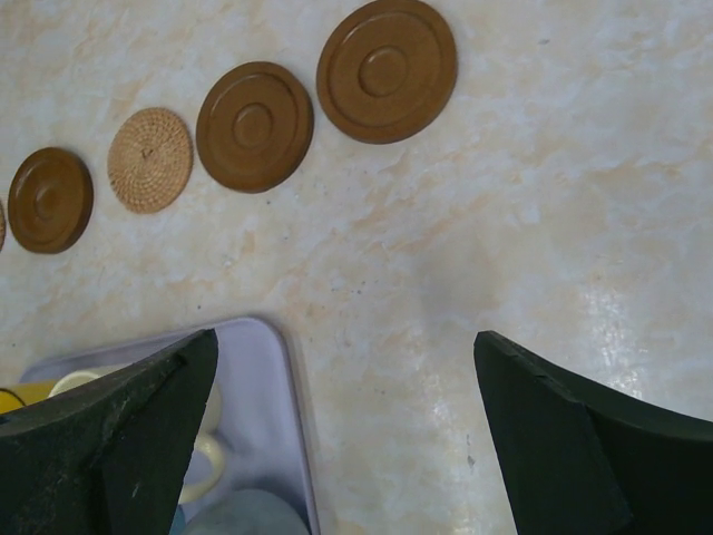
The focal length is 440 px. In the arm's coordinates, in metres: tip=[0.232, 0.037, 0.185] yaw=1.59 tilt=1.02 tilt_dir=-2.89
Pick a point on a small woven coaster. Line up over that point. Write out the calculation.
Small woven coaster: at (149, 164)
Where the gripper would land: (432, 324)
Offset right in the image ~ -0.256 m
Offset up in the image ~ 0.143 m
Image right, in the arm's axes = (cos(yaw), sin(yaw)) = (cos(1.59), sin(1.59)) = (-0.019, 1.000)
Image up, in the arm's axes = (-sin(yaw), cos(yaw)) = (-1.000, -0.019)
Move = offset right * image right + offset up * image up = -0.256 * (-0.019, 1.000) + 0.143 * (-1.000, -0.019) = (-0.138, -0.259) m
Goal = tip + move = (0.232, 0.037) + (-0.138, -0.259) = (0.094, -0.222) m
Distance to move = sqrt((-0.138)**2 + (-0.259)**2) = 0.293 m
Lined up before moving (within 0.02 m)? 0.293 >= 0.02, so no
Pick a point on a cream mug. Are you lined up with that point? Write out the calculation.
Cream mug: at (206, 445)
Where the gripper would land: (432, 324)
Offset right in the image ~ -0.175 m
Offset up in the image ~ -0.097 m
Image right, in the arm's axes = (cos(yaw), sin(yaw)) = (cos(1.59), sin(1.59)) = (-0.019, 1.000)
Image up, in the arm's axes = (-sin(yaw), cos(yaw)) = (-1.000, -0.019)
Move = offset right * image right + offset up * image up = -0.175 * (-0.019, 1.000) + (-0.097) * (-1.000, -0.019) = (0.100, -0.173) m
Goal = tip + move = (0.232, 0.037) + (0.100, -0.173) = (0.332, -0.136) m
Distance to move = sqrt(0.100**2 + (-0.173)**2) = 0.200 m
Lined up (within 0.02 m)? 0.200 >= 0.02, so no
